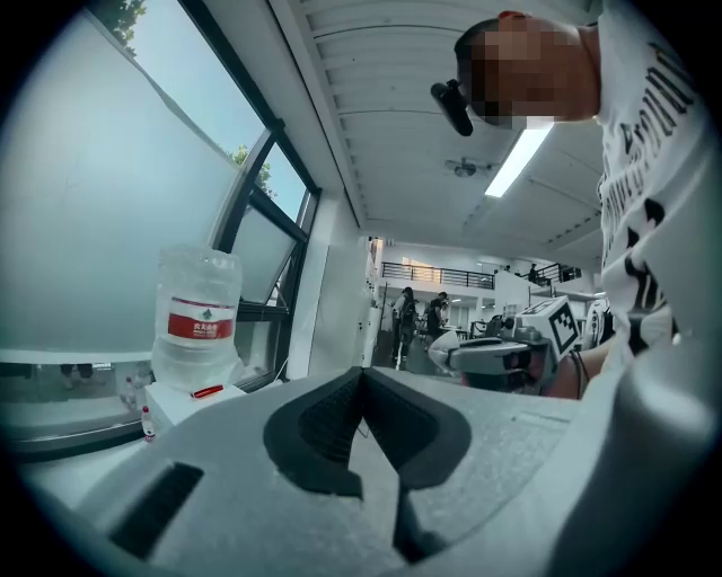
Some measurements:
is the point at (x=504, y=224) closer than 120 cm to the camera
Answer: no
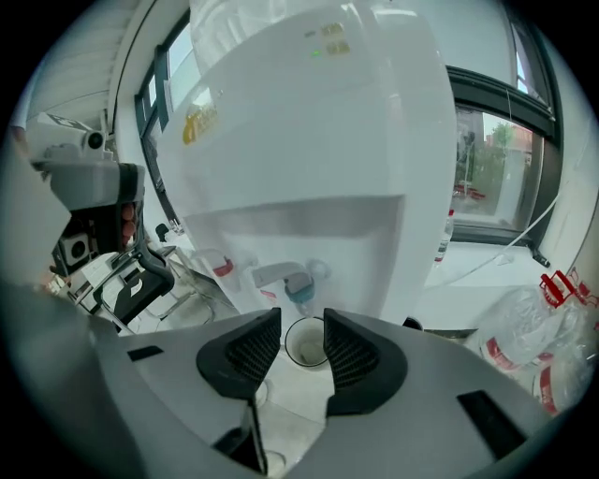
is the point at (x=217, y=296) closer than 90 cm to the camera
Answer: no
